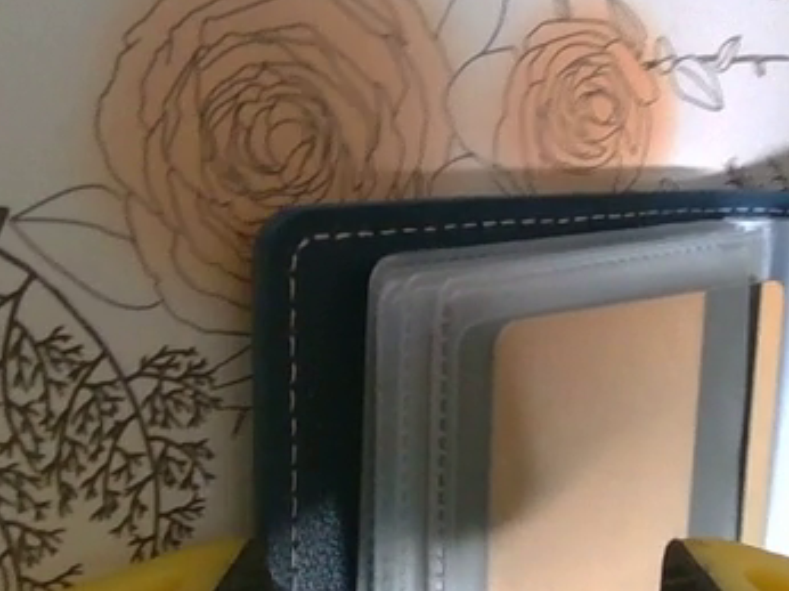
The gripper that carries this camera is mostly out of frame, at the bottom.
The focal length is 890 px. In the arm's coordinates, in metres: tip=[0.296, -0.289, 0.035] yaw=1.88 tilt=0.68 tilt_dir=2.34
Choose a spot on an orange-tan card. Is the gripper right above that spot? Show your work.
Orange-tan card: pixel (607, 482)
Spot straight below the gripper: (459, 571)
Error right in the picture ~ 0.021 m
Error up in the picture ~ 0.006 m
Picture right, in the arm's axes = (cos(yaw), sin(yaw)) = (cos(1.88), sin(1.88)) = (-0.304, 0.953)
Picture up, in the arm's axes = (-sin(yaw), cos(yaw)) = (-0.953, -0.304)
Move = error right * picture right + error up * picture up = 0.021 * (-0.304, 0.953) + 0.006 * (-0.953, -0.304) = (-0.012, 0.018) m
Goal = tip + move = (0.296, -0.289) + (-0.012, 0.018) = (0.284, -0.271) m
Length of the move = sqrt((-0.012)**2 + 0.018**2) = 0.022 m
Lined up (within 0.02 m)? 0.022 >= 0.02, so no
